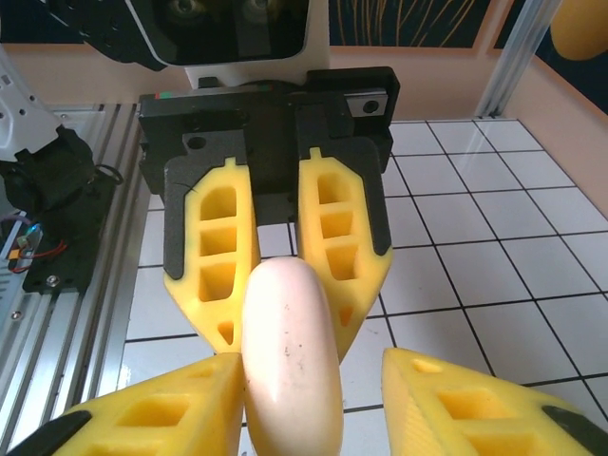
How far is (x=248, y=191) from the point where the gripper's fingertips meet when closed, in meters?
0.055

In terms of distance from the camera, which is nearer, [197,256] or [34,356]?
[197,256]

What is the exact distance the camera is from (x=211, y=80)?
135mm

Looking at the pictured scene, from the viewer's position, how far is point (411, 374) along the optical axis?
0.074 m

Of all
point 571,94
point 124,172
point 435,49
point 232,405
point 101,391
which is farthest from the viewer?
point 435,49

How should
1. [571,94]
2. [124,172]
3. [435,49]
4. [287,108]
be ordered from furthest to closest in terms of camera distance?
[435,49] → [571,94] → [124,172] → [287,108]

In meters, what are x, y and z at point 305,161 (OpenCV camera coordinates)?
(0.001, -0.022, 0.118)

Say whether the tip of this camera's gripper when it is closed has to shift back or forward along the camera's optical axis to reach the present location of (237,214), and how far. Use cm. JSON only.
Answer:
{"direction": "forward", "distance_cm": 2.1}

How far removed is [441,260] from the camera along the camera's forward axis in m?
0.511

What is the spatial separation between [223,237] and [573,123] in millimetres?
738

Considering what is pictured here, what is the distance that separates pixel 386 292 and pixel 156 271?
0.291 metres

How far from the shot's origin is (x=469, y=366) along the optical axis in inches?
16.35

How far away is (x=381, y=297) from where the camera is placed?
466 millimetres

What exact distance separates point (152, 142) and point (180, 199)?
1.31 inches

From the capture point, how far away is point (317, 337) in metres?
0.085

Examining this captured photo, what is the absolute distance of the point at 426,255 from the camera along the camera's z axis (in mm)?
515

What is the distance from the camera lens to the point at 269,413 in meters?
0.078

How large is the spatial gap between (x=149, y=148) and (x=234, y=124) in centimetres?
3.2

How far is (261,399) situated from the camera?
80mm

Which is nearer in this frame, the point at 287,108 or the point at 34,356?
the point at 287,108

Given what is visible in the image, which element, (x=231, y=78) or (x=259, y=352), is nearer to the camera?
(x=259, y=352)

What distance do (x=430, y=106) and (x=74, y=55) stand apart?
26.95 inches

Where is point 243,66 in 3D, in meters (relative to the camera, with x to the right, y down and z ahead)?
(-0.021, -0.059, 0.133)

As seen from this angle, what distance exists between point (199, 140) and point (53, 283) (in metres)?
0.416

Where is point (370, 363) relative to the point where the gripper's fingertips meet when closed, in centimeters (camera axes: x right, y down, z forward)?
(7.2, 11.0, 31.7)

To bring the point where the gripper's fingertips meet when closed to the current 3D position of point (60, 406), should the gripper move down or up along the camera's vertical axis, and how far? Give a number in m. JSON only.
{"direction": "down", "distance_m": 0.136}

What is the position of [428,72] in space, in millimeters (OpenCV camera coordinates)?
(250, -318, 745)
